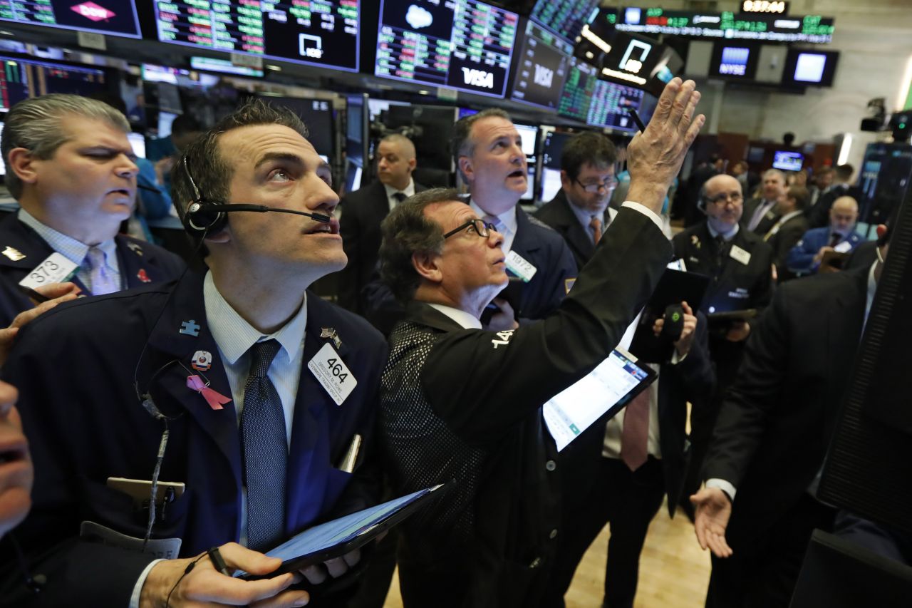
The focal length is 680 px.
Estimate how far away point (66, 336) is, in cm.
93.6
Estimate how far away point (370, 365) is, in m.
1.181
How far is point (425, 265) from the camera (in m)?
1.332
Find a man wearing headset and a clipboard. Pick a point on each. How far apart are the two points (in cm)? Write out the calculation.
Man wearing headset: pixel (723, 295), depth ≈ 249.7 cm
Clipboard: pixel (345, 533), depth ≈ 86.8 cm
Difference across the image ≈ 116.8 cm
Depth difference = 249.7 − 86.8 = 162.9 cm
Distance = √(difference across the image² + depth difference²) = √(116.8² + 162.9²) = 200.4 cm
